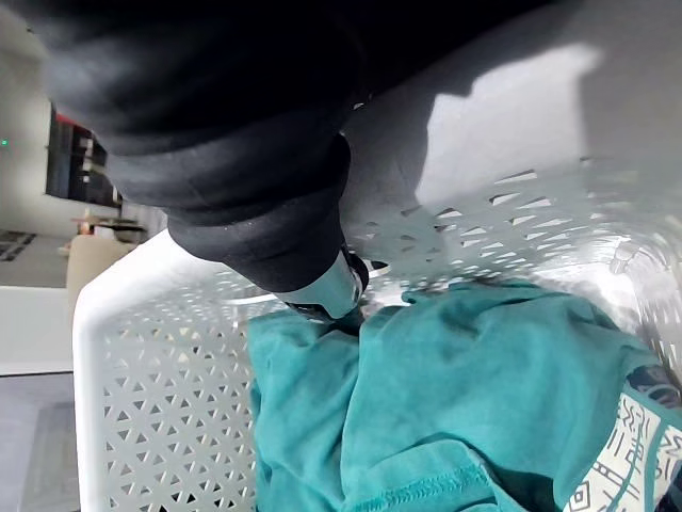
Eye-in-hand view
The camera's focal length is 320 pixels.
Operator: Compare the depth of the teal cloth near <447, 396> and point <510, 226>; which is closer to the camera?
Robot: The closer one is point <510, 226>.
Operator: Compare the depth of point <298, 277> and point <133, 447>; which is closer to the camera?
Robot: The closer one is point <298, 277>.
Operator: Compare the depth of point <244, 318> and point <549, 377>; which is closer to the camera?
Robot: The closer one is point <549, 377>.
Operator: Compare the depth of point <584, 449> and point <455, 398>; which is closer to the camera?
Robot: The closer one is point <584, 449>.
